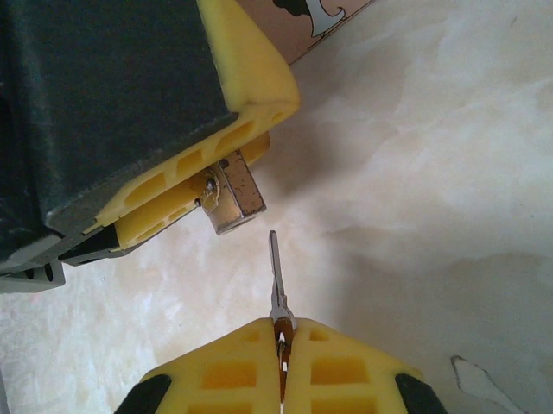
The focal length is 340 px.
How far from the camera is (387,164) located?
101 mm

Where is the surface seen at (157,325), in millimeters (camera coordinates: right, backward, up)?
(-61, -173, -59)

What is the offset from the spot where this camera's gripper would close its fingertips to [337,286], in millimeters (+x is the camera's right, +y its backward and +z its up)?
(18, -12, 12)

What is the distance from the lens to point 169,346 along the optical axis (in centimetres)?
16.2

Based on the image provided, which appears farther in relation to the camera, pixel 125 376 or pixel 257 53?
pixel 125 376

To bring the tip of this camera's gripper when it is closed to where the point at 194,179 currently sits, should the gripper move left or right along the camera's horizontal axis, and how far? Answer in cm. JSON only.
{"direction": "left", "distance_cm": 2.4}

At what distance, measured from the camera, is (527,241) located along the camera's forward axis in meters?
0.074

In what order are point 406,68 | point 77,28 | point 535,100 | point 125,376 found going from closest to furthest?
point 77,28 < point 535,100 < point 406,68 < point 125,376

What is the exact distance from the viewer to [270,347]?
0.074 metres

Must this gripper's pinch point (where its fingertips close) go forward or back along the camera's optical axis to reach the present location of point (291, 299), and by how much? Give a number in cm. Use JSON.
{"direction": "forward", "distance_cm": 2.3}

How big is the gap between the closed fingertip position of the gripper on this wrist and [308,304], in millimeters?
21

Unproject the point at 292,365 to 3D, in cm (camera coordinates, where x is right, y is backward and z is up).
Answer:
(0.3, -6.7, -3.1)

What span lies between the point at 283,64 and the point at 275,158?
4.9 centimetres

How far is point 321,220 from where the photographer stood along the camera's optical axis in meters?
0.114

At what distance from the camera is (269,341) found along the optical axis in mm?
77

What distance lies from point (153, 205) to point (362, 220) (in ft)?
0.206

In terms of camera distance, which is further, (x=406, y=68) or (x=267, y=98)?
(x=406, y=68)

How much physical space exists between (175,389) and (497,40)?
0.358ft

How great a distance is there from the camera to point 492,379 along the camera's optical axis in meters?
0.073

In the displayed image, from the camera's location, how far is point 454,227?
0.085 m

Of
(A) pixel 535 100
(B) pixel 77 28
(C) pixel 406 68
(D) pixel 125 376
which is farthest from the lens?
(D) pixel 125 376

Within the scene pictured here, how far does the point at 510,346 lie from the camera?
72 mm

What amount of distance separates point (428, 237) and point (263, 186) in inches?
2.68

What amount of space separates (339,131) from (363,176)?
2.0 centimetres

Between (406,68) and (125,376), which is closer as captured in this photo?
(406,68)

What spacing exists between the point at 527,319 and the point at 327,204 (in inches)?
2.40

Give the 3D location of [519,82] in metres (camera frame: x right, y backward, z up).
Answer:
(0.058, -0.081, 0.031)
